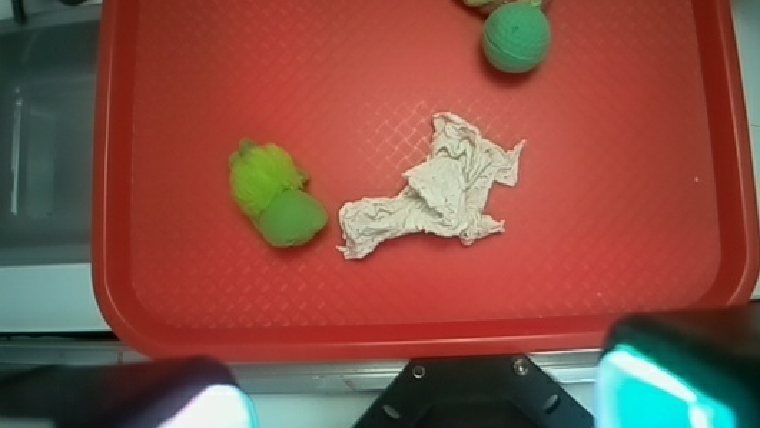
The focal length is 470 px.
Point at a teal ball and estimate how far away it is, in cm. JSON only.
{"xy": [515, 37], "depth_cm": 27.0}
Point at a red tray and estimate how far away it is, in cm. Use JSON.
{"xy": [198, 42], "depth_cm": 30.5}
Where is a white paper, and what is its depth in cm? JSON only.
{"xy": [434, 192], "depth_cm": 27.0}
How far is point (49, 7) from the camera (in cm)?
31.0
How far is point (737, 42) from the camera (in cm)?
31.2
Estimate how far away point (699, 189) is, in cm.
29.9
